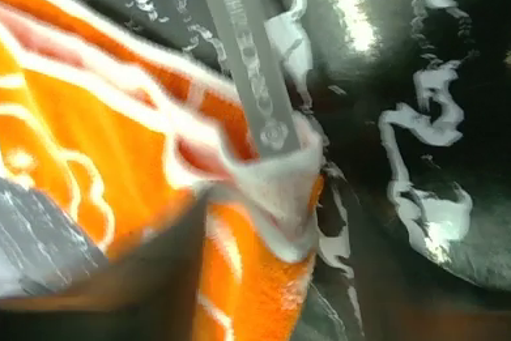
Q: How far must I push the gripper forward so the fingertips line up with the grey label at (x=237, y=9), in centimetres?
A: approximately 3.2 cm
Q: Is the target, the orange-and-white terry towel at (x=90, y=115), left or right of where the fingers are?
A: left
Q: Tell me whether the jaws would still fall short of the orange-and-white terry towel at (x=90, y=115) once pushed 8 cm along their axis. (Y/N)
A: N
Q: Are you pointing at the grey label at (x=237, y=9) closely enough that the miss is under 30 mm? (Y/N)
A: N
